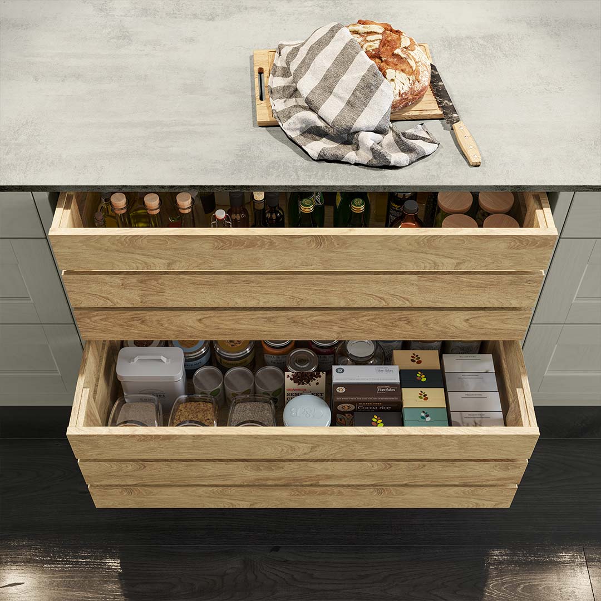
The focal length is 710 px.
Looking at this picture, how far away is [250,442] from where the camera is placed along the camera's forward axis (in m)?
1.40

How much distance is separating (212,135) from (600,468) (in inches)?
52.2

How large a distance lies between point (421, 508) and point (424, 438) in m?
0.50

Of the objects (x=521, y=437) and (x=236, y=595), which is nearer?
(x=521, y=437)

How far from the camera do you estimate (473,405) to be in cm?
153

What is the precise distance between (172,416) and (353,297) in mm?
503

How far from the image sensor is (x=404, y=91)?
1.32 meters

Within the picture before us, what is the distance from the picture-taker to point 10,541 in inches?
68.6

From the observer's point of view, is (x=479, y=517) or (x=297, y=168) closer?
(x=297, y=168)

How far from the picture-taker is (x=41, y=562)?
1705mm

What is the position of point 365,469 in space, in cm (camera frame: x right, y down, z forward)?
(14, 35, 148)

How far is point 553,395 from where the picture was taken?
1770mm

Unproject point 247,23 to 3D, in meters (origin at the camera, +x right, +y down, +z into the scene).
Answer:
(-0.12, -0.62, 1.60)

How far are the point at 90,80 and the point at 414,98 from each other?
2.14 ft

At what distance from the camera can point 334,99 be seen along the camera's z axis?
131 cm

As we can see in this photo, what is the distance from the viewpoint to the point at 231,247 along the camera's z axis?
4.17ft

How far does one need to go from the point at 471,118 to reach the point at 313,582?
1095mm

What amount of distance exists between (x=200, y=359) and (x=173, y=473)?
11.4 inches

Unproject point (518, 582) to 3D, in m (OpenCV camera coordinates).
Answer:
(0.51, 0.66, 1.67)

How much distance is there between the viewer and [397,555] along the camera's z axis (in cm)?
172

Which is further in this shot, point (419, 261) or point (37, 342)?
point (37, 342)
